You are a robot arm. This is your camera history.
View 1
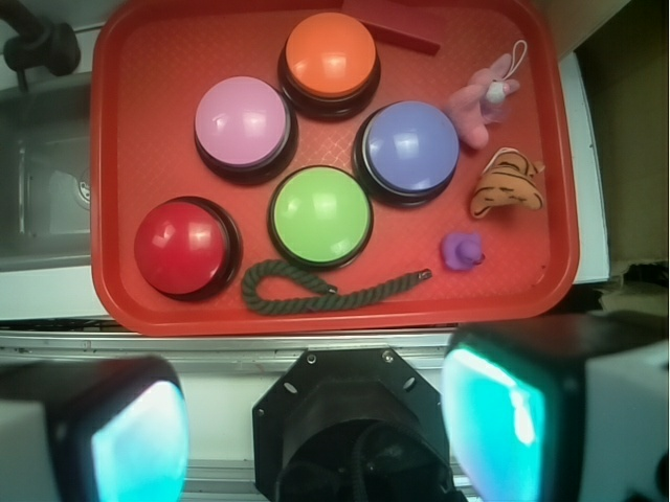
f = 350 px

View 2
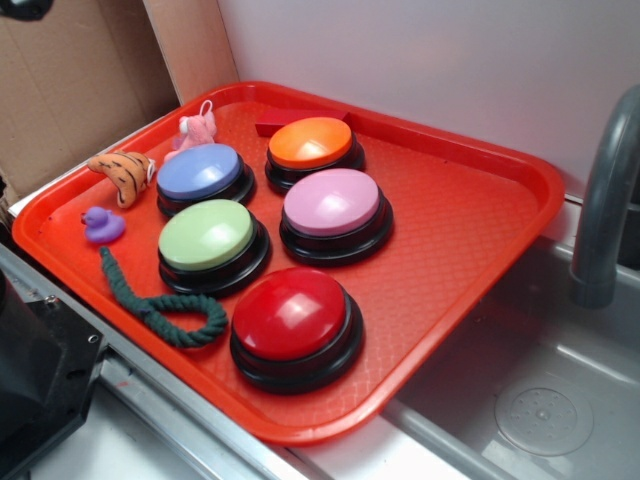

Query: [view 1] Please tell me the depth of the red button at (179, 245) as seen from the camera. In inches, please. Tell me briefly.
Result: I'd say 10.2 inches.
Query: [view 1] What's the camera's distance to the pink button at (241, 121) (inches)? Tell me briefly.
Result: It's roughly 10.4 inches from the lens.
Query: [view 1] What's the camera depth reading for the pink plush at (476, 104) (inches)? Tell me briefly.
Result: I'd say 10.6 inches.
